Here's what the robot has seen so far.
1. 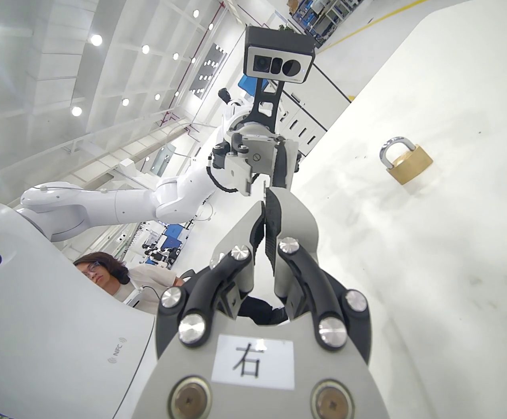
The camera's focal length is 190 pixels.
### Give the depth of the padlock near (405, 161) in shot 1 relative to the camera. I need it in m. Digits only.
0.217

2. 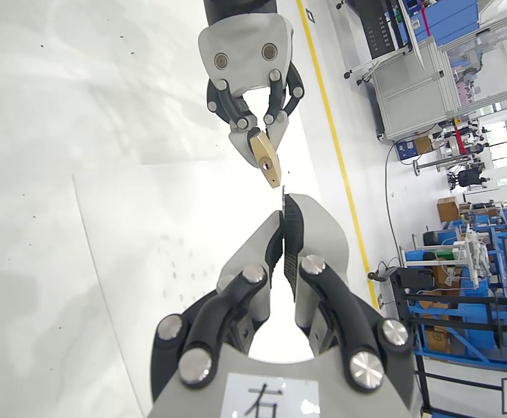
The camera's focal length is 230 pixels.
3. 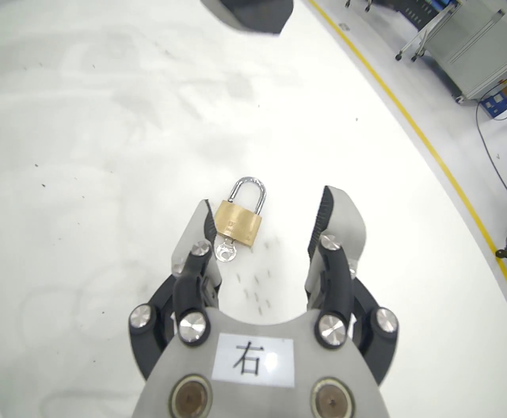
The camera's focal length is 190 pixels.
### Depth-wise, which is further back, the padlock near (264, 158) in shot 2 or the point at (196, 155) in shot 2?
point at (196, 155) in shot 2

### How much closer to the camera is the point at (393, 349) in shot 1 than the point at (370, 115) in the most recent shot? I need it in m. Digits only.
0.156

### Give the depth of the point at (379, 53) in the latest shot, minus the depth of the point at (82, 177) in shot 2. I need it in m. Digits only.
1.768

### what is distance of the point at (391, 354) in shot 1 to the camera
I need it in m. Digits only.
0.161

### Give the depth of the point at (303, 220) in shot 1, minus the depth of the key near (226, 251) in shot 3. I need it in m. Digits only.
-0.084

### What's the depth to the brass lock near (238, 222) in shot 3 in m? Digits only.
0.191

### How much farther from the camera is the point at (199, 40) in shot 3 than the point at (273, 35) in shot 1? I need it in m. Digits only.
0.139

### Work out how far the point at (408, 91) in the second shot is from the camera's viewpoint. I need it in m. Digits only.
2.717

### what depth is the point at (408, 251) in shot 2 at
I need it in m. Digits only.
3.165

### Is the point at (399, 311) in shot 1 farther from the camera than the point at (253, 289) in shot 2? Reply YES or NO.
YES

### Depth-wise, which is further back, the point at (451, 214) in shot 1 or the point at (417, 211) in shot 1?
point at (417, 211) in shot 1

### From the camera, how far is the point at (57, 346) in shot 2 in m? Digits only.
0.227

